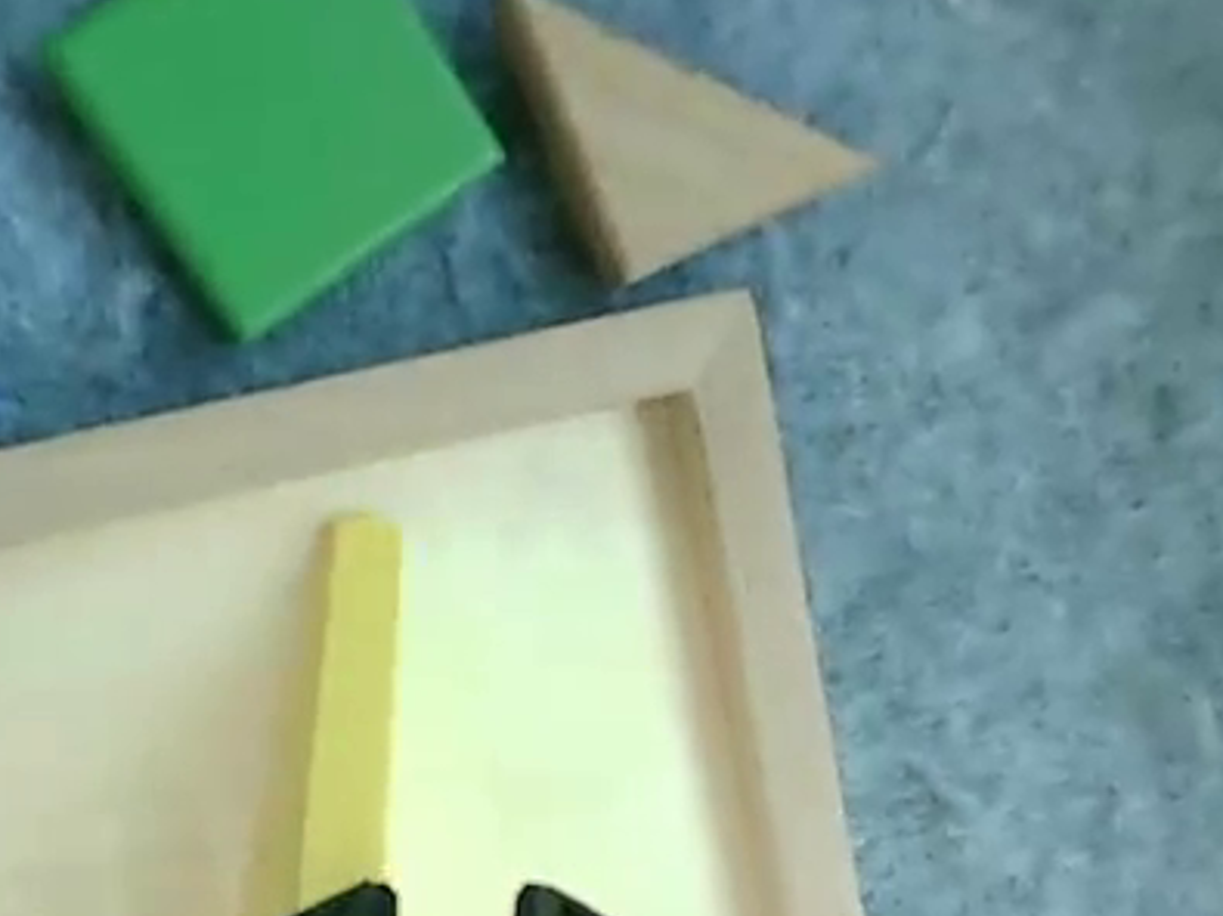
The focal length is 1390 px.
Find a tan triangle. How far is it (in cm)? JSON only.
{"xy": [670, 156], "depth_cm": 15.3}
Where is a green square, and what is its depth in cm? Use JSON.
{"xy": [261, 85], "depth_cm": 14.3}
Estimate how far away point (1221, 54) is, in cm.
17.7
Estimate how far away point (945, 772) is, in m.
0.182
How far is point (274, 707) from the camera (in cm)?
16.0
